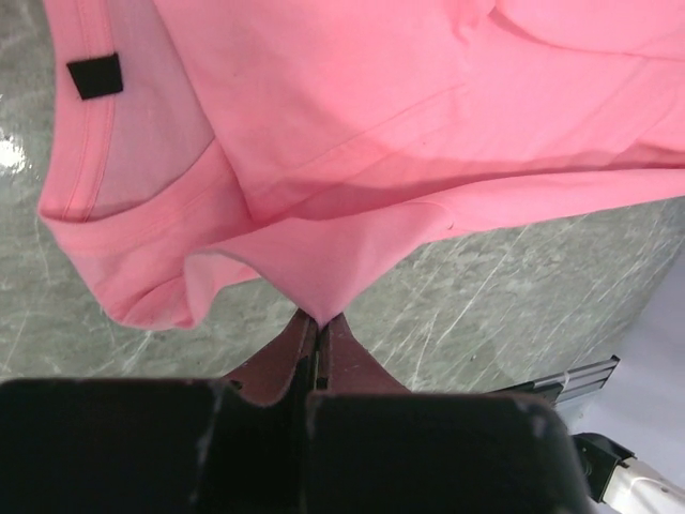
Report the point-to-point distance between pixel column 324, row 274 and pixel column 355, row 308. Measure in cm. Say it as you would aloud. Twenty centimetres.
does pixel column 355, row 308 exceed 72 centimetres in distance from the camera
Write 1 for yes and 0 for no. 0
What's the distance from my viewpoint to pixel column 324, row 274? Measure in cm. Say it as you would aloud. Fifteen centimetres.
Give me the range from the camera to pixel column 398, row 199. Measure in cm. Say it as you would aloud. Thirty-one centimetres.
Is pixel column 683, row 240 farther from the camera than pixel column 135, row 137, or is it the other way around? Pixel column 683, row 240.
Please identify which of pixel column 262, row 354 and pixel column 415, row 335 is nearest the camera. Pixel column 262, row 354.
